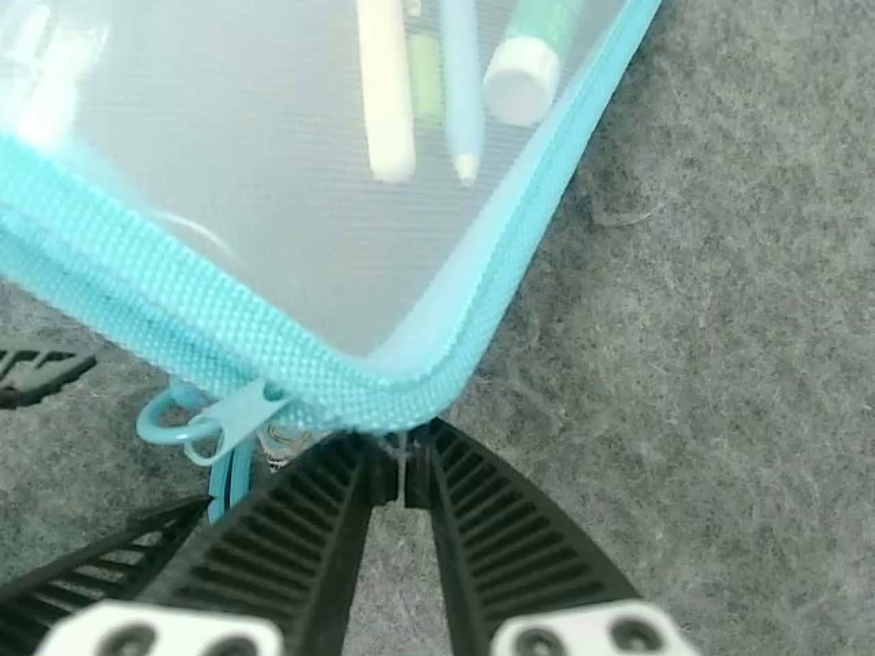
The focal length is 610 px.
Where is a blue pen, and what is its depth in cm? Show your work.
Pixel: (458, 82)
Endpoints: (444, 92), (481, 90)
Size in the image = √((481 − 444)² + (92 − 90)²) = 37 px
Real size ≈ 1.1 cm
Distance from the camera = focal length × real size / size in the image = 610 × 1.1 / 37 = 18.1 cm
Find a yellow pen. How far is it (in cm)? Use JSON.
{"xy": [386, 96], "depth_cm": 19.1}
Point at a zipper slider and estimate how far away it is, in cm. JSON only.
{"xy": [234, 414], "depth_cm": 10.0}
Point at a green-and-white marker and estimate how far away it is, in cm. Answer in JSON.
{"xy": [527, 62], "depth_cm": 19.3}
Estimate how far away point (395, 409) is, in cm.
10.9
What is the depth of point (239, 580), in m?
0.082
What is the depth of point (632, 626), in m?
0.076
